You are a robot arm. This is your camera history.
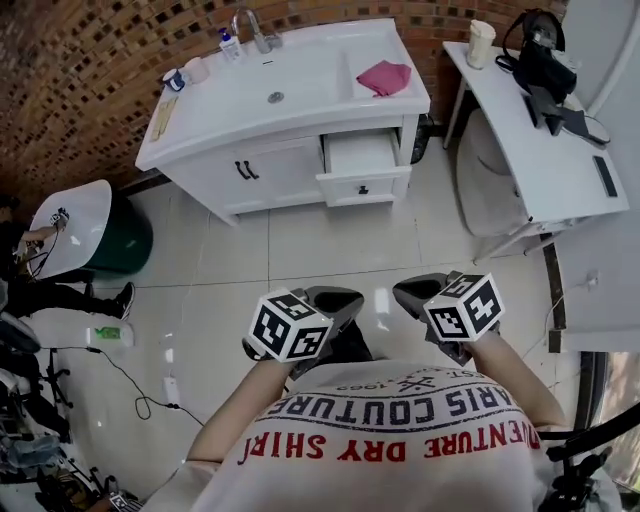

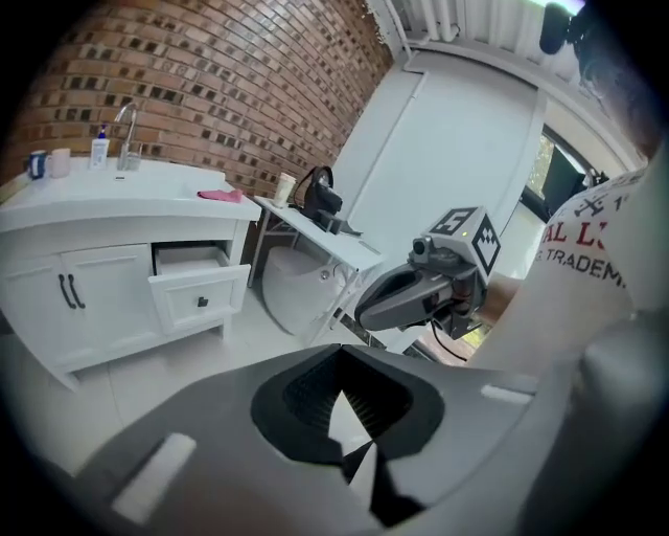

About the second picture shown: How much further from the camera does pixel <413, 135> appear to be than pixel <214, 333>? 0.401 meters
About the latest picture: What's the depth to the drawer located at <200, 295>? 0.564 meters
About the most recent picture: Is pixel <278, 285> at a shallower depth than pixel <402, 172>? yes
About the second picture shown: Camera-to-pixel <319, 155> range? 1.401 meters
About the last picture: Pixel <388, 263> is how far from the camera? 1.380 meters
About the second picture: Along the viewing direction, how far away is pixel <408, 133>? 1.185 meters
